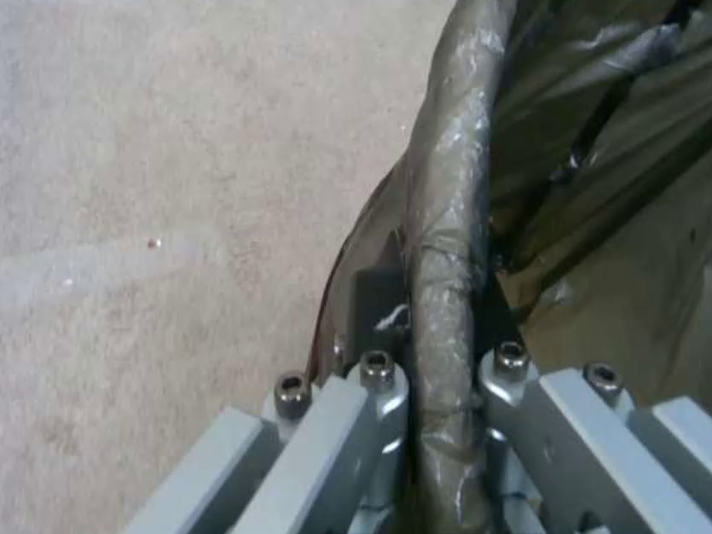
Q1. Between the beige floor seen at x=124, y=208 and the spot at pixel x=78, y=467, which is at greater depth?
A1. The beige floor seen at x=124, y=208.

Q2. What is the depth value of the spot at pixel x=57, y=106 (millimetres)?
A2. Roughly 511 mm.

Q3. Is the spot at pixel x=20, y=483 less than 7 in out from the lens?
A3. No.

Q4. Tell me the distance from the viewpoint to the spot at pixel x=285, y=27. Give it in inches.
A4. Roughly 27.8 in.

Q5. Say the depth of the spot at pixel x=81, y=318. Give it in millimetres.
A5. Roughly 415 mm.

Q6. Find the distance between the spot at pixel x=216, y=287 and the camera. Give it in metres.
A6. Roughly 0.474 m.

